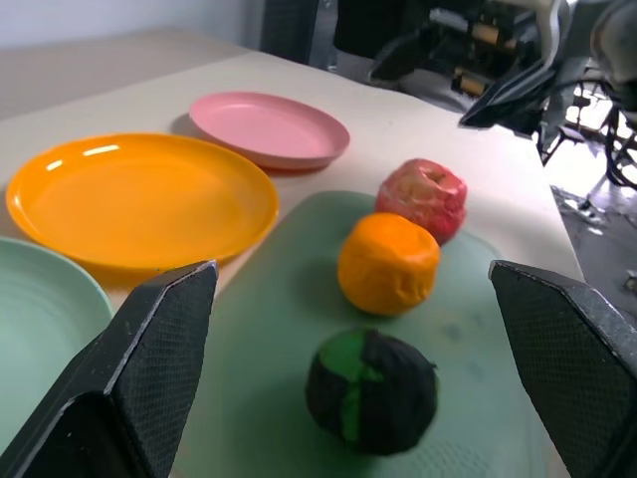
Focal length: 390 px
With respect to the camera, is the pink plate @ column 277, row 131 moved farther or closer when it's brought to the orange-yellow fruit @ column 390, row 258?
closer

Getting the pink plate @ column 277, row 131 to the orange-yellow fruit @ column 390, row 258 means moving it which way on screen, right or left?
right

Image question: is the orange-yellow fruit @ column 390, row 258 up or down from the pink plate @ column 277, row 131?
down

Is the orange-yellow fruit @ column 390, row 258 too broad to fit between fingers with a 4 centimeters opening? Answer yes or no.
yes

